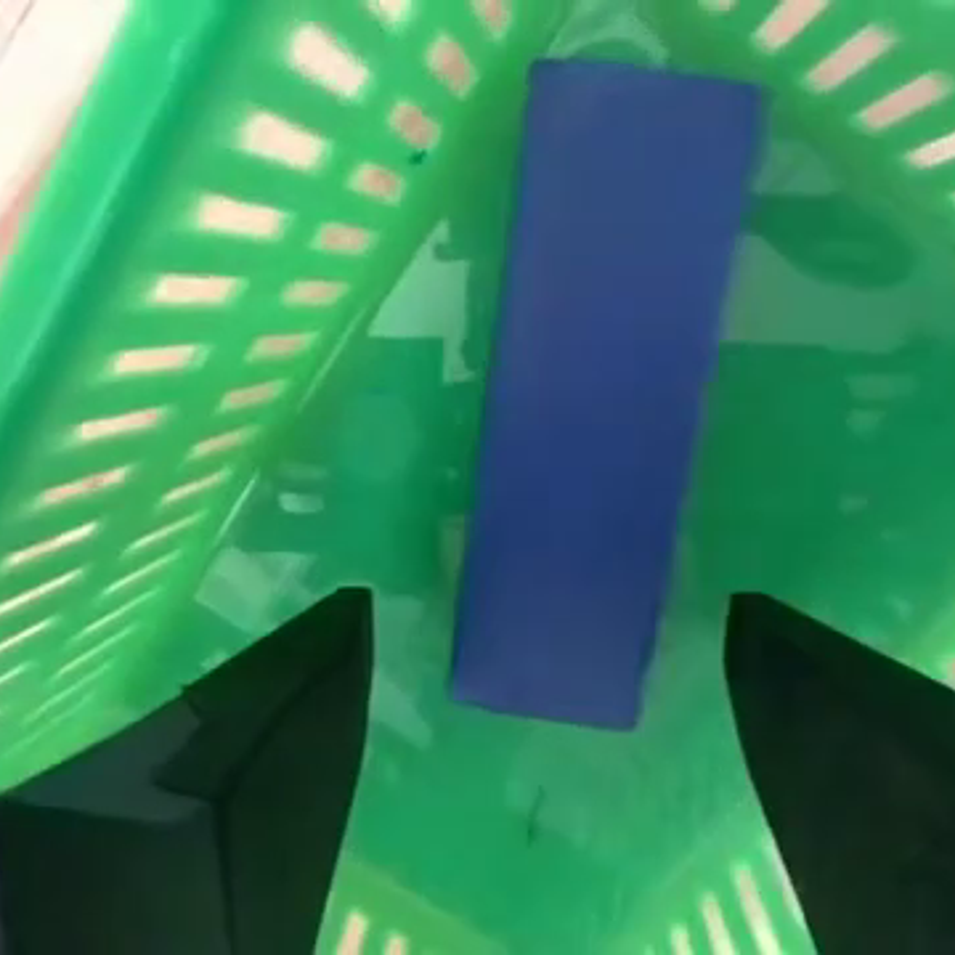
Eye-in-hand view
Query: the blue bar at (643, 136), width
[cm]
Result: 3 cm
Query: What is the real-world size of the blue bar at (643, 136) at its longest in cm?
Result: 8 cm
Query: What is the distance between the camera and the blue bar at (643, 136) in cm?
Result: 10 cm
